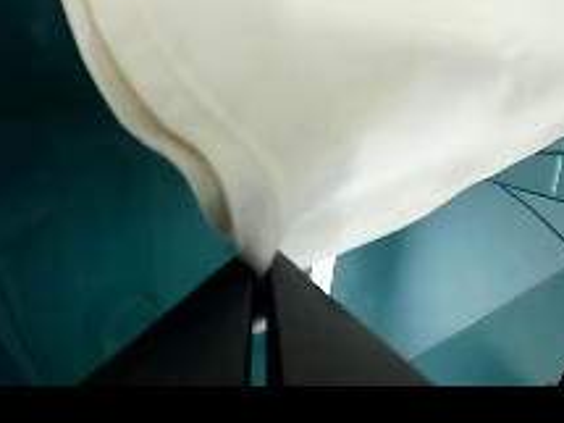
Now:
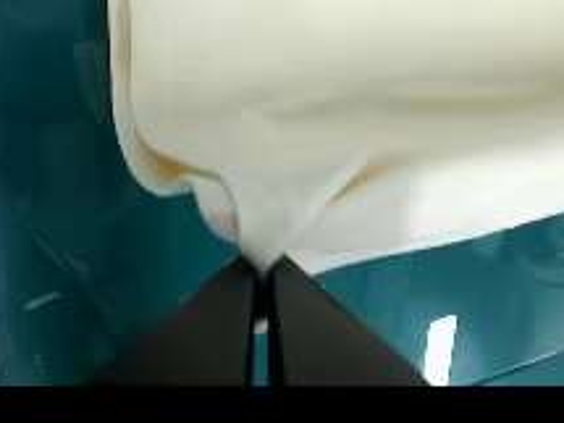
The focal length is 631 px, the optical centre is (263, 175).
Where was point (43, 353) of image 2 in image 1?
out of view
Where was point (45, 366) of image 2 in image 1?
out of view
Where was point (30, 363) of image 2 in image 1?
out of view
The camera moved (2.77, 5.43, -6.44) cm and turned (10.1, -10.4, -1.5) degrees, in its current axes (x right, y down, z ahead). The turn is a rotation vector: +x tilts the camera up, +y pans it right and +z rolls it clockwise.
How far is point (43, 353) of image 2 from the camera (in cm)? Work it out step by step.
In image 1: out of view, so can't triangulate
Estimated depth ≈ 29.5 cm
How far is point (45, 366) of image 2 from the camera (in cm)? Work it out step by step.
In image 1: out of view, so can't triangulate
Estimated depth ≈ 29.7 cm
